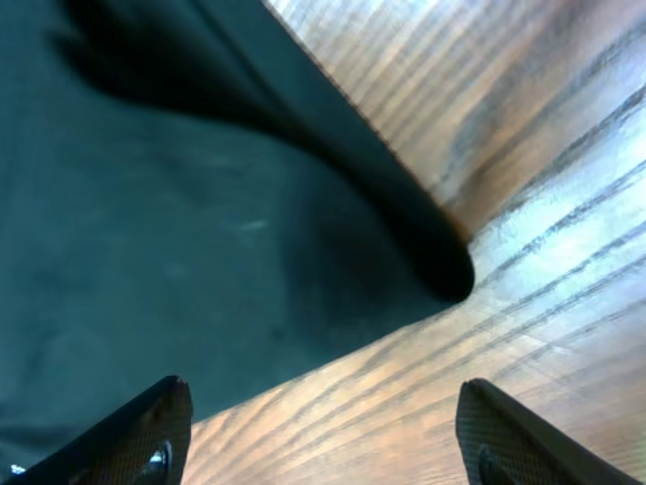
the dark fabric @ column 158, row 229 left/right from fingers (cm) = 5.4 left
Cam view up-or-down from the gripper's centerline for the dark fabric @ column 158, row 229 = up
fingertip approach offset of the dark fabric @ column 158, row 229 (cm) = 5.9
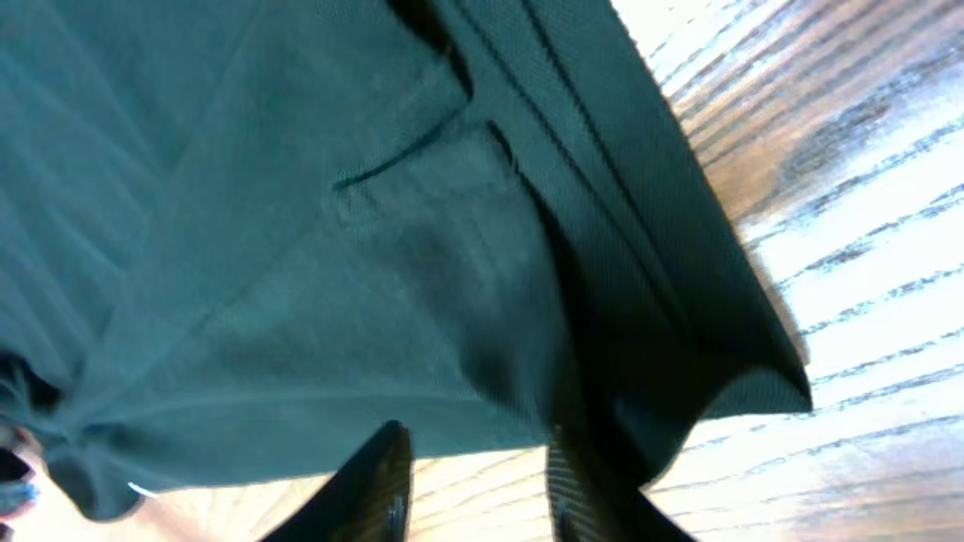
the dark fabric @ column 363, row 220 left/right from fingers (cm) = 2.9 left
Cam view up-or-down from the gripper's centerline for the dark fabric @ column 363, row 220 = up
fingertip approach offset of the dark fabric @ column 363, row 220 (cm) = 4.4
